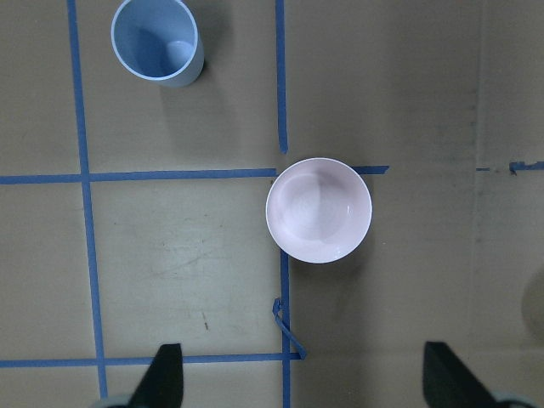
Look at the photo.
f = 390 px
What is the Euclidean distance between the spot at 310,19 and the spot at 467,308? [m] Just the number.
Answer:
0.409
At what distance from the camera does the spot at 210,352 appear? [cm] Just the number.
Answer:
51.0
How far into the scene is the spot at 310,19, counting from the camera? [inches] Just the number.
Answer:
18.0
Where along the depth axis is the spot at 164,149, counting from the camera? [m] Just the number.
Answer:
0.474
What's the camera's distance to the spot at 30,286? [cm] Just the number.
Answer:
49.4
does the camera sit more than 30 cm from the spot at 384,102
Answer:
yes
